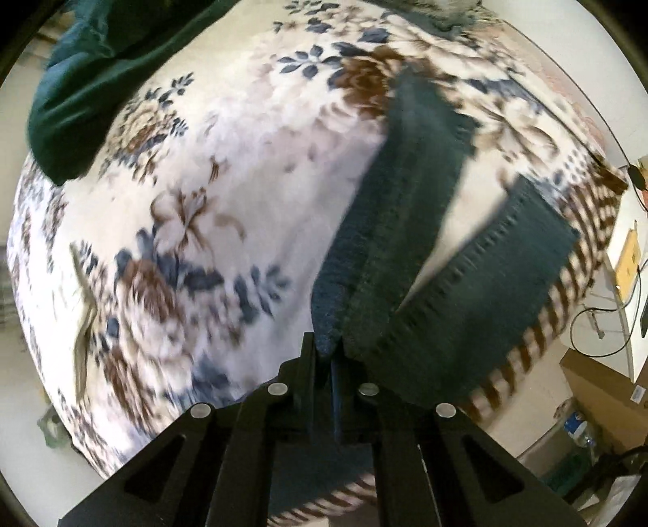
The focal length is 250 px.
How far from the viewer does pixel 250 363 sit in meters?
0.251

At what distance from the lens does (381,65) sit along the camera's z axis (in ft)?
0.678

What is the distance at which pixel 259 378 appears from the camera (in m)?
0.251

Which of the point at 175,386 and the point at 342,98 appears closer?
the point at 342,98

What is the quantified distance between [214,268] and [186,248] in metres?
0.044

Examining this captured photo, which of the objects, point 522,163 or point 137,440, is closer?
point 522,163

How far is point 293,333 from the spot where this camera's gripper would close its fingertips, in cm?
11.7

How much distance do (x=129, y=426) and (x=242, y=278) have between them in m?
0.370

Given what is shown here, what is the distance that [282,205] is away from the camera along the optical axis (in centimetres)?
23.4

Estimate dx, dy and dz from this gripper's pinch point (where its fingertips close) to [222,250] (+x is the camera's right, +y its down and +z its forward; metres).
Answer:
(-0.103, -0.064, 0.116)

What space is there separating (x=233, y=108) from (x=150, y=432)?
0.485m

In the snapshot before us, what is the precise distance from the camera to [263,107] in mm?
228

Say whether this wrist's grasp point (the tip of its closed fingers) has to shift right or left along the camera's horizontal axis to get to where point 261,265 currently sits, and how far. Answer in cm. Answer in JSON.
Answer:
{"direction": "left", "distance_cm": 6.0}

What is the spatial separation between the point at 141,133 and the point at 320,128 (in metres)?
0.267

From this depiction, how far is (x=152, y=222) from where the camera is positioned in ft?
0.840

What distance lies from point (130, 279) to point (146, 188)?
0.400 ft

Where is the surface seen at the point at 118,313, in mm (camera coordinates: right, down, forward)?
(-297, 53, 276)

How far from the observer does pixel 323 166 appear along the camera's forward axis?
0.226m

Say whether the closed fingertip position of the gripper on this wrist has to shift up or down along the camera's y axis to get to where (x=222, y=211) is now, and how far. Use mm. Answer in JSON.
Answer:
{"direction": "up", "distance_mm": 105}

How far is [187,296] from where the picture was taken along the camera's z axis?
0.838ft

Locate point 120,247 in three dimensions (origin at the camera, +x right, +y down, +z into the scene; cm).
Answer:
(-27.9, -4.2, 26.6)

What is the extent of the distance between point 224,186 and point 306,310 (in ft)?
0.507

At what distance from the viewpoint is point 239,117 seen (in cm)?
23.2

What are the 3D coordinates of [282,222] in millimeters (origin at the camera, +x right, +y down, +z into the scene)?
(-38, -52, 235)
